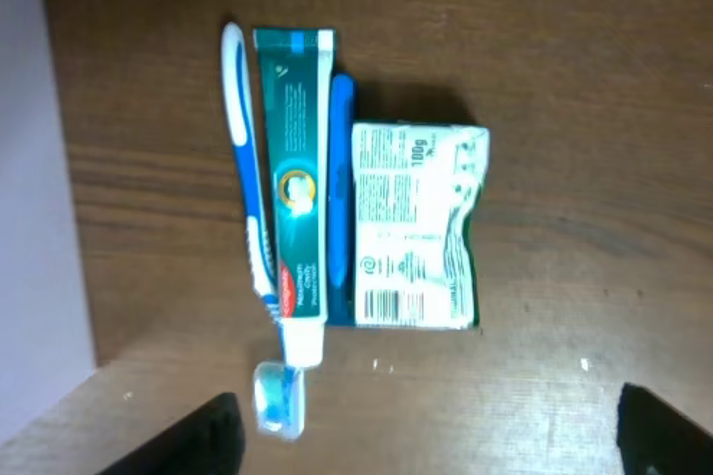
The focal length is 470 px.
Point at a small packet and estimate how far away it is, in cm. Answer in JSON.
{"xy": [418, 161], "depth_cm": 18.5}
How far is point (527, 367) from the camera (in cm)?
24.0
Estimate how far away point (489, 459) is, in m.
0.251
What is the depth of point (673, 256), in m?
0.231
